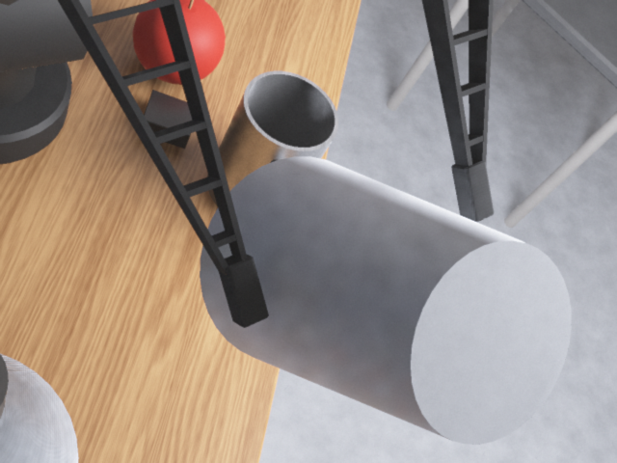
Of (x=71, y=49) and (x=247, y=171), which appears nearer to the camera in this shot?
(x=71, y=49)

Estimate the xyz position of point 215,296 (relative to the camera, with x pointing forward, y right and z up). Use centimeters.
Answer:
(29.6, -3.4, -2.4)

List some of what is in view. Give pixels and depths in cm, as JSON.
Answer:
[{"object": "block", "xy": [167, 115], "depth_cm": 67.3}]

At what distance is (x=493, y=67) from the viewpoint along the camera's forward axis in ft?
6.94

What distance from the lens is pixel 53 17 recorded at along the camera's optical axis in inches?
21.13

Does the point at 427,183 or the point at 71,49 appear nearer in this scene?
the point at 71,49

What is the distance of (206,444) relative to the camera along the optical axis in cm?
56.2

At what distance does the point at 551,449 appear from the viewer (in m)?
1.56

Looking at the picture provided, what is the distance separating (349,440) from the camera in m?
1.42

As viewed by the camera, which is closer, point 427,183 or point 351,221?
point 351,221

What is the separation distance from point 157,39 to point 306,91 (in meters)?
0.13

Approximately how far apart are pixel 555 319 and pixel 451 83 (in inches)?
3.38

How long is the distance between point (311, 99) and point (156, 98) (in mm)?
135

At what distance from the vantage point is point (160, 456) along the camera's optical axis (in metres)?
0.55

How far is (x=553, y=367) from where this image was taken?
239 millimetres

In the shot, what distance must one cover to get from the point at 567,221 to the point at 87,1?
1.57 meters

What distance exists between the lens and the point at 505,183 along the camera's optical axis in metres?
1.90

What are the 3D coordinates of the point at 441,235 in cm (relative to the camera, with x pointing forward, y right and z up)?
(22.7, 3.7, -0.1)
